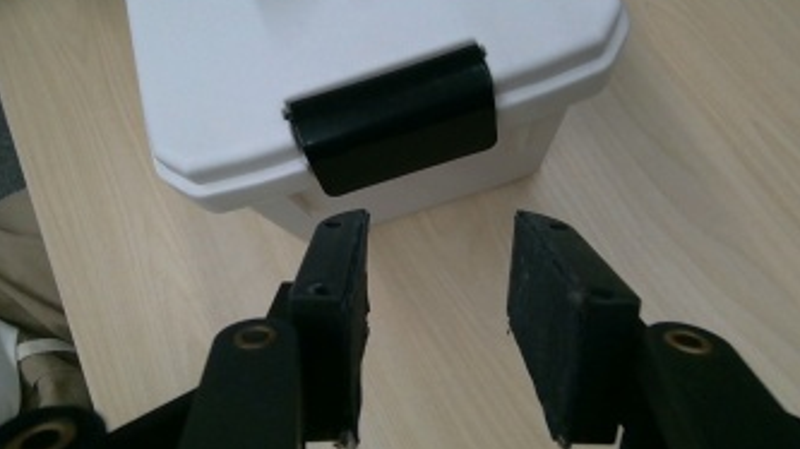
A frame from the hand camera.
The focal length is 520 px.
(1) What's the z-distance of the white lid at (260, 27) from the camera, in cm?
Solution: 18.9
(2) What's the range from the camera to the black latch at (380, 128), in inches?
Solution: 6.9
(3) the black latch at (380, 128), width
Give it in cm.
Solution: 3.7
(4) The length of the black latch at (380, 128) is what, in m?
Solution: 0.066
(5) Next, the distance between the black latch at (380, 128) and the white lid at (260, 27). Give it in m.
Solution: 0.060
